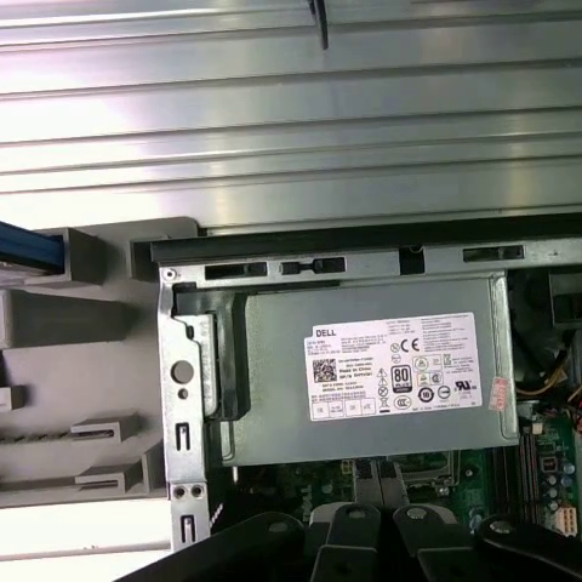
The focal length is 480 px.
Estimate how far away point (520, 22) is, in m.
0.386
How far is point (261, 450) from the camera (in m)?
0.214
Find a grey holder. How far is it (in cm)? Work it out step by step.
Position in the image: (40, 321)
Edge pixels: (47, 295), (51, 345)
Apparent span = √((51 − 47)² + (345 − 295)²) = 50 px
True span ≈ 2.9 cm
Depth = focal length × true span / apparent span = 480 × 2.9 / 50 = 27.8 cm
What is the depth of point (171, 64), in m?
0.382
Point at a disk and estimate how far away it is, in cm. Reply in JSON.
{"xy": [6, 246], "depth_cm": 27.9}
